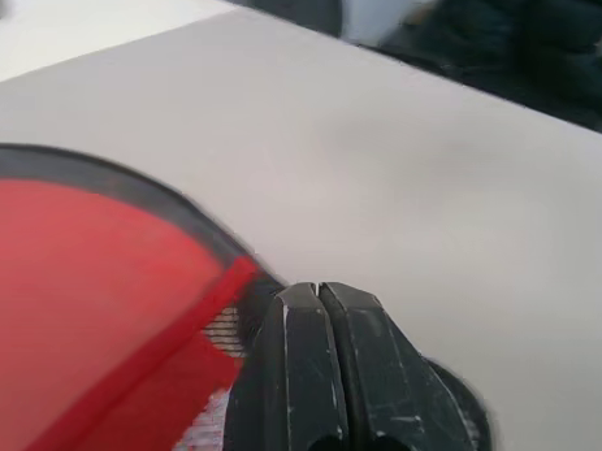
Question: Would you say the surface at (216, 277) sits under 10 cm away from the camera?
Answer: no

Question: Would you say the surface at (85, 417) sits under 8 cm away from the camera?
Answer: no

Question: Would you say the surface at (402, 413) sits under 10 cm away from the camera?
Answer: yes

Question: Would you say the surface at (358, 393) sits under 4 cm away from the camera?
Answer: no

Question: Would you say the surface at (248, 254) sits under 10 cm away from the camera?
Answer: no

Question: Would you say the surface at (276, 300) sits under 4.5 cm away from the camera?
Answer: no

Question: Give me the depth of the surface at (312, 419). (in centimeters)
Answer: 5.9 cm

